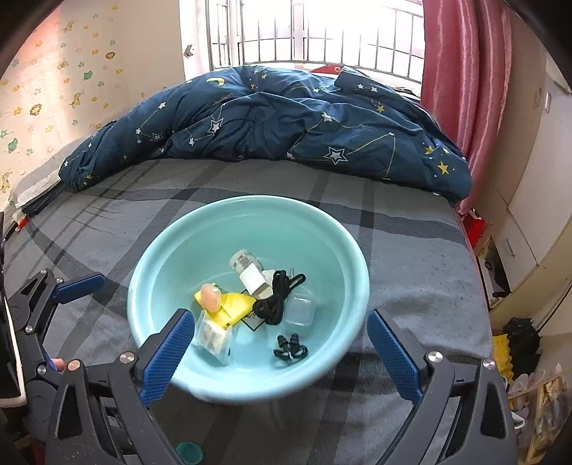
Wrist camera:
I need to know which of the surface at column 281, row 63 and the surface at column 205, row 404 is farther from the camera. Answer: The surface at column 281, row 63 is further away.
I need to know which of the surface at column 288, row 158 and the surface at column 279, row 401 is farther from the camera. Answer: The surface at column 288, row 158 is further away.
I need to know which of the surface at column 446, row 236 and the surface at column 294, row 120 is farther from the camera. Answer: The surface at column 294, row 120 is further away.
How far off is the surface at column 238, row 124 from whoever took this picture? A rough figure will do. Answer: Approximately 51 cm.
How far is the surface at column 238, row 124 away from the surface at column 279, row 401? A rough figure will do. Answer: Looks like 60 cm.
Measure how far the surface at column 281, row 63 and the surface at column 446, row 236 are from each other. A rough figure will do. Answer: About 174 cm.
